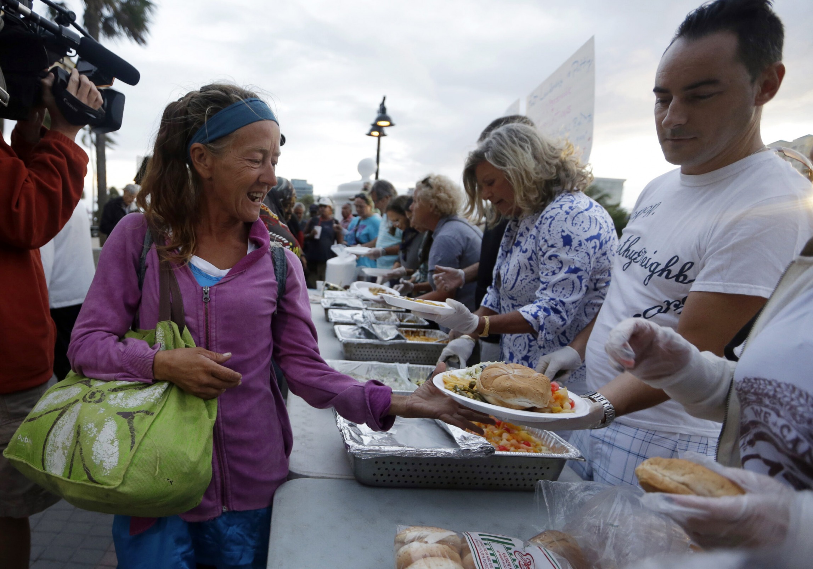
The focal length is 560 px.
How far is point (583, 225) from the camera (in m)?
1.536
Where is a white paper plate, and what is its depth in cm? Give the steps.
Pixel: (513, 413)
Edges: (435, 385), (583, 416)
Apparent span = √((583 − 435)² + (416 − 385)²) = 151 px
Physical span ≈ 25.9 cm
Distance = focal length × physical span / apparent span = 560 × 25.9 / 151 = 96.1 cm
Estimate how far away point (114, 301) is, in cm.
97.9
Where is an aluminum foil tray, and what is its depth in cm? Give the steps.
Pixel: (445, 459)
Edges: (345, 447), (577, 459)
Apparent span = √((577 − 345)² + (459 − 447)²) = 232 px
Physical span ≈ 46.2 cm
Distance = focal length × physical span / apparent span = 560 × 46.2 / 232 = 111.5 cm
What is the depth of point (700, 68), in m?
0.973
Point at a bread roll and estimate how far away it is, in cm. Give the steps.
Pixel: (683, 478)
Edges: (635, 470), (744, 491)
Apparent span = √((744 − 635)² + (491 − 470)²) = 111 px
Physical span ≈ 11.5 cm
Distance = focal length × physical span / apparent span = 560 × 11.5 / 111 = 58.0 cm
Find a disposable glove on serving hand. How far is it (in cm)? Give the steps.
Pixel: (672, 366)
Edges: (610, 331), (724, 398)
Apparent span = √((724 − 610)² + (398 − 331)²) = 132 px
Physical span ≈ 18.8 cm
Distance = focal length × physical span / apparent span = 560 × 18.8 / 132 = 79.8 cm
